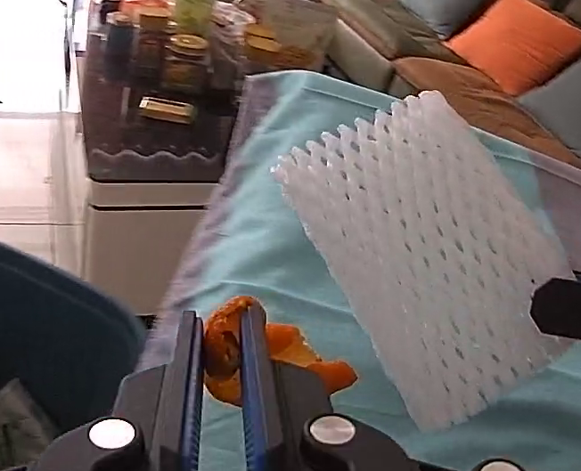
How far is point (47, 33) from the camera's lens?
202.8cm

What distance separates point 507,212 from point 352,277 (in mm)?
77

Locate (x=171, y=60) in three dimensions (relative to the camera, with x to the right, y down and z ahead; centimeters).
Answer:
(-22.6, -33.9, 100.6)

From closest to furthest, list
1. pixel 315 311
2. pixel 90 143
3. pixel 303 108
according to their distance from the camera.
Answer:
pixel 315 311 < pixel 303 108 < pixel 90 143

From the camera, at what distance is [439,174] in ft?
0.812

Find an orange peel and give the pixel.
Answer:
(335, 375)

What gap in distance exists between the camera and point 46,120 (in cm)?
154.7

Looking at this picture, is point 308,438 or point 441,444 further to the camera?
point 441,444

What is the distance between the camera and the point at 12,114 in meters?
1.527

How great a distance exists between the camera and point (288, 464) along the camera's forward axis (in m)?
0.078

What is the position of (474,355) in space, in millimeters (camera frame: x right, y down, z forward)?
(81, 53, 226)

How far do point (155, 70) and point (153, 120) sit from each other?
0.144 meters

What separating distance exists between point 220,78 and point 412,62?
3.097ft

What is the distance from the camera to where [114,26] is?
105.1cm

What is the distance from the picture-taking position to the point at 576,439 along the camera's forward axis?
233mm

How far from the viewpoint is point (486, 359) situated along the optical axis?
225mm

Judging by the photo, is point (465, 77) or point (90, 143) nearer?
point (90, 143)

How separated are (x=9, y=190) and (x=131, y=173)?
63.3cm

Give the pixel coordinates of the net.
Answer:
(415, 261)
